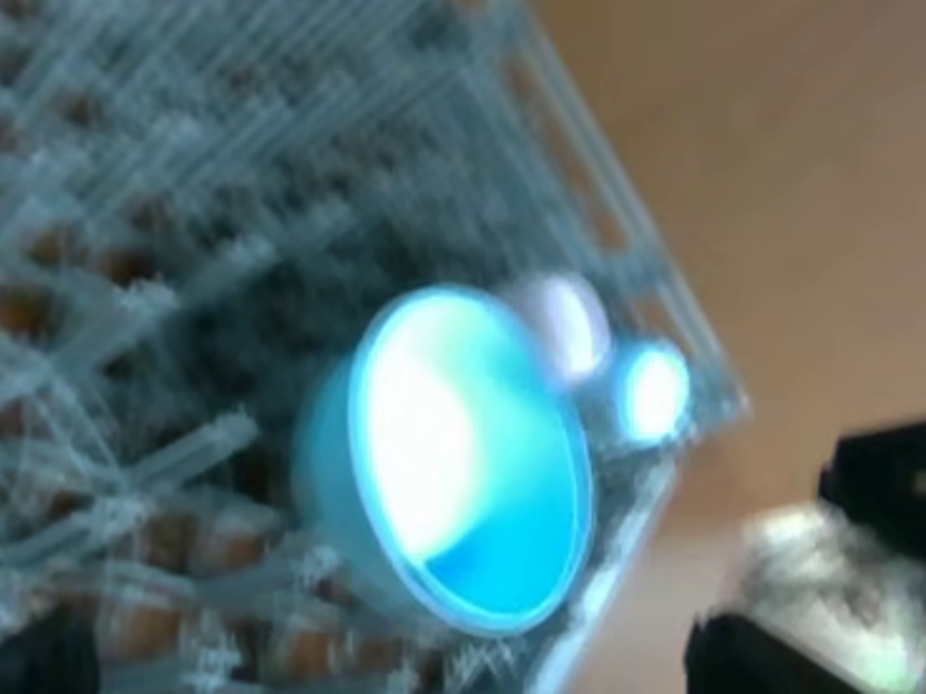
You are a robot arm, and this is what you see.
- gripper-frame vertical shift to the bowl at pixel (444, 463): down: 0.110 metres
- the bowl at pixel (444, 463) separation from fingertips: 0.237 metres
